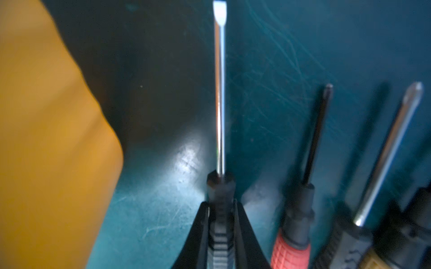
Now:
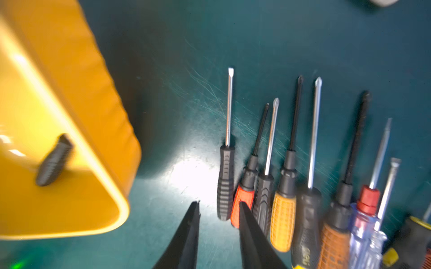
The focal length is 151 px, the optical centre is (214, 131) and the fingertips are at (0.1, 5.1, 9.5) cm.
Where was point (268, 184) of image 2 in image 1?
[364, 246]
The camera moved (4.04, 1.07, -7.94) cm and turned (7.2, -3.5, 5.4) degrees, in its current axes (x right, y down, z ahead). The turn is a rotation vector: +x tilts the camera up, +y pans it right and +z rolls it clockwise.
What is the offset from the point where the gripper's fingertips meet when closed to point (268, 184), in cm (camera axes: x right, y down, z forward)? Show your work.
In image 1: (364, 246)
Lens distortion: small
With the camera's turn undone = (364, 246) rotated by (-7.2, 3.5, -5.4) degrees = (416, 271)
Shift in x = 416 - 268 = 148 px
Pixels from centre = 416 - 214 = 202 px
Depth = (focal length · move right - pixels from centre · move ahead) / shift = (151 · 4.04 - 202 · (-7.94)) / 148 = (610.04 - (-1603.88)) / 148 = 2213.92 / 148 = 15.0 cm
Right of the camera ≈ 5.3 cm
Down from the camera ≈ 4.9 cm
From the fingertips = (right, down, depth) - fingertips = (5.3, 4.9, 15.0) - (0.1, 5.1, 9.5) = (5.2, -0.2, 5.5) cm
If I closed now, would that point be between the fingertips? no
